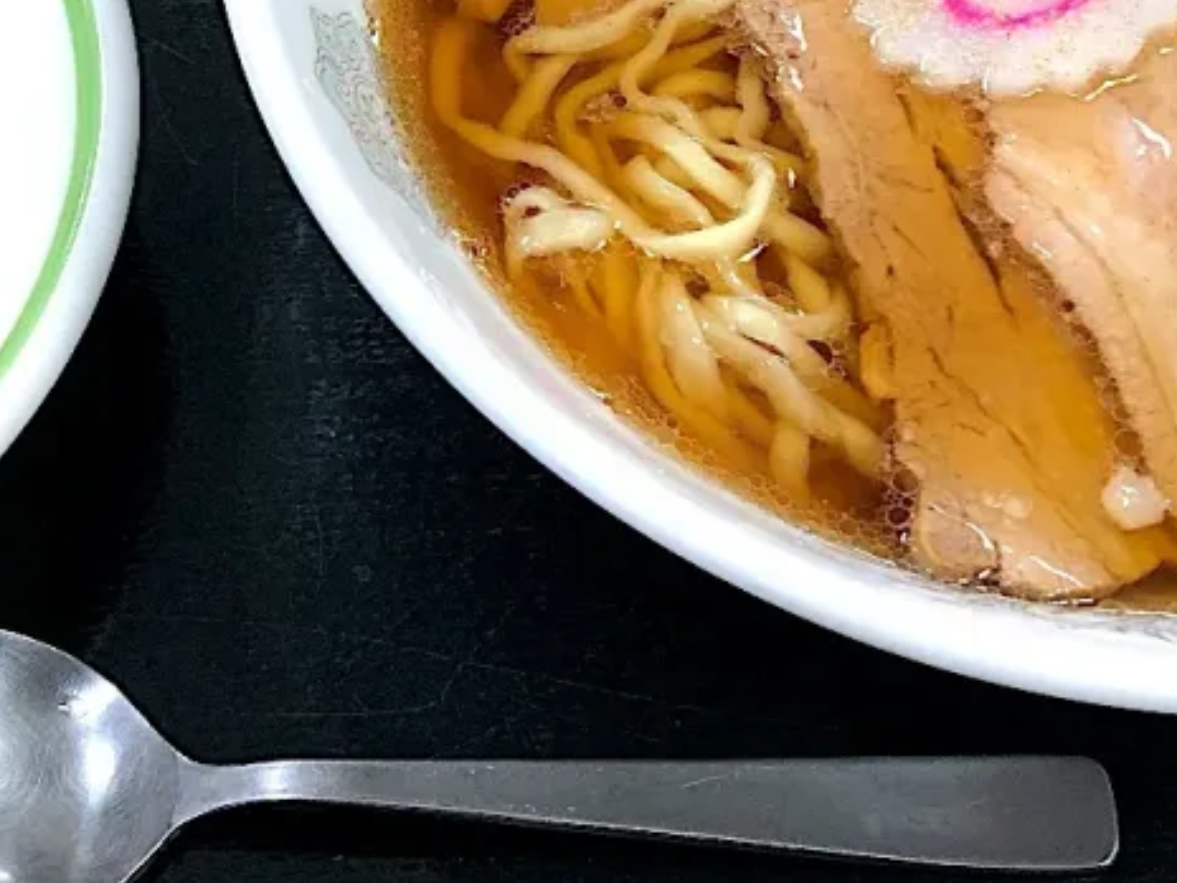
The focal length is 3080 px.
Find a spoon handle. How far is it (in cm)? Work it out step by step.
Pixel: (741, 805)
Endpoints: (204, 780), (1112, 818)
Apparent size = √((1112 − 204)² + (818 − 780)²) = 909 px
Physical size ≈ 11.2 cm
Depth = focal length × physical size ÷ apparent size = 3080 × 11.2 ÷ 909 = 37.9 cm
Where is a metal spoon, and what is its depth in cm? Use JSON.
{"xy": [100, 785], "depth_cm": 38.5}
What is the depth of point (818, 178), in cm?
42.7
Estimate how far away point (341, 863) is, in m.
0.38
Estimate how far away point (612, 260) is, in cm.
41.9
